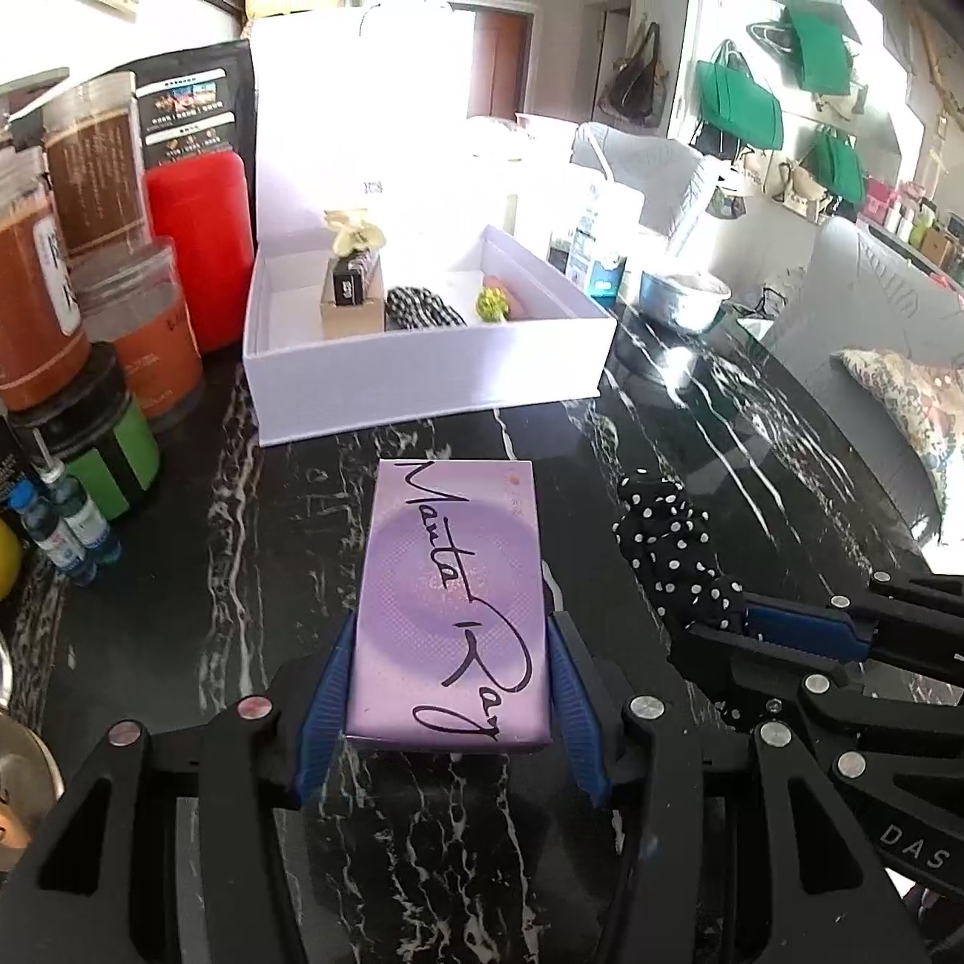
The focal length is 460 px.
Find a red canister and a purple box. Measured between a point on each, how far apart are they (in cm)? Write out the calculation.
Red canister: at (196, 237), depth ~ 23.6 cm
Purple box: at (455, 601), depth ~ 11.7 cm
Difference in the image plane ~ 26.7 cm
Depth difference = 23.6 - 11.7 = 11.9 cm
Total distance = sqrt(difference in the image plane**2 + depth difference**2) = sqrt(26.7**2 + 11.9**2) = 29.2 cm
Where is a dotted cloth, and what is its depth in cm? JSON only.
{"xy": [670, 549], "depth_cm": 13.0}
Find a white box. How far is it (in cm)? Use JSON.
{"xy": [426, 386], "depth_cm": 25.4}
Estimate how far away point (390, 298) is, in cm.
32.2
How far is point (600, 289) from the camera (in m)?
0.41
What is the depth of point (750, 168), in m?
1.30
